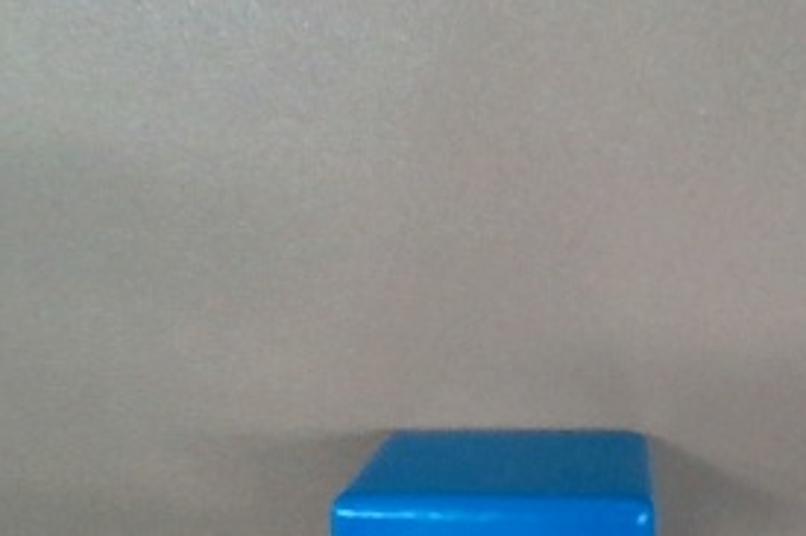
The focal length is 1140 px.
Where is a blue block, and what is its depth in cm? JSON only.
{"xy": [452, 508], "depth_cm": 17.8}
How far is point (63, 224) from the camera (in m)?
0.21
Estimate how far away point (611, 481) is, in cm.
18.5
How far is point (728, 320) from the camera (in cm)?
21.3
